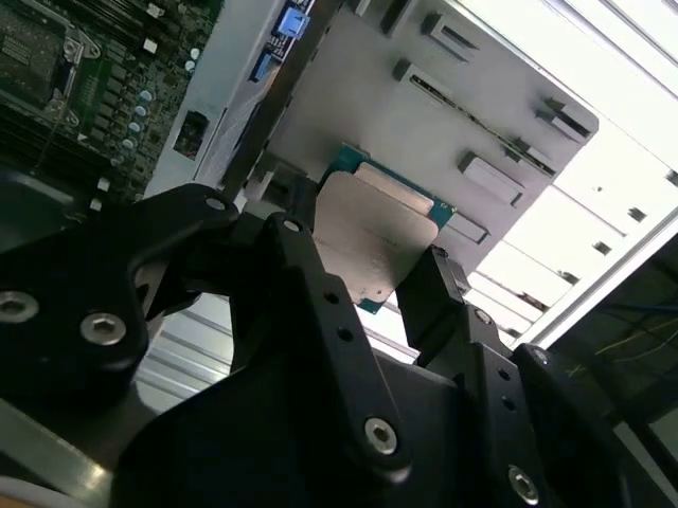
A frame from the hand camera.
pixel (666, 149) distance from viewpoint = 0.34 m
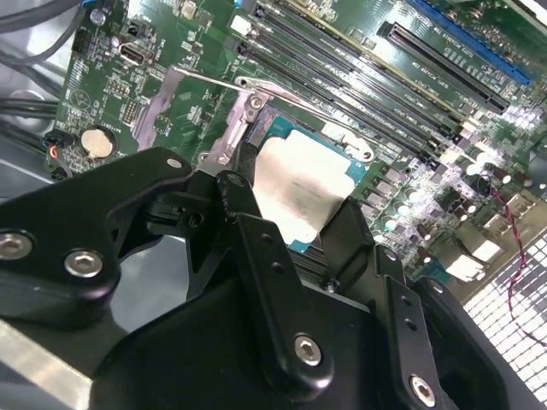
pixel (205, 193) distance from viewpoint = 0.11 m
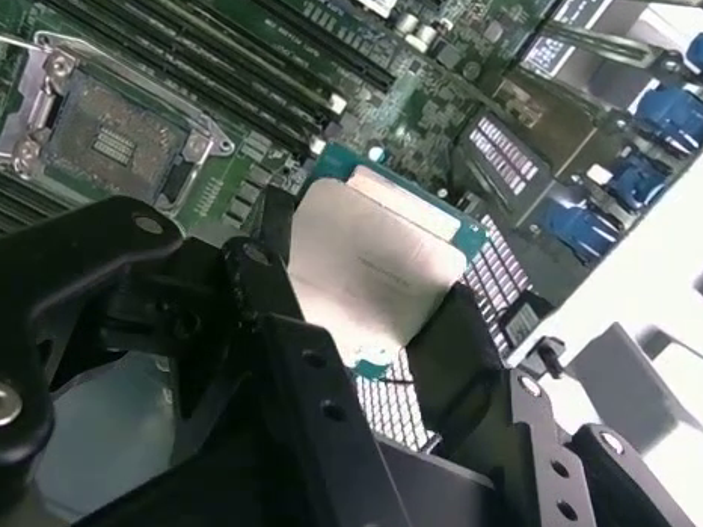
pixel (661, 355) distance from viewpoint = 0.37 m
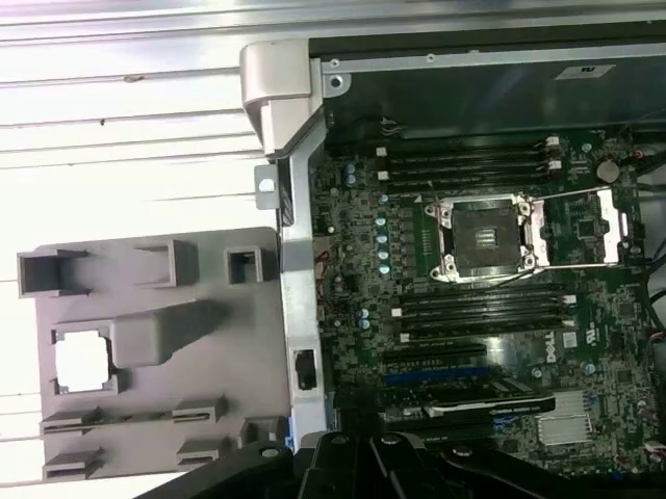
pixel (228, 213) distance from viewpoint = 0.37 m
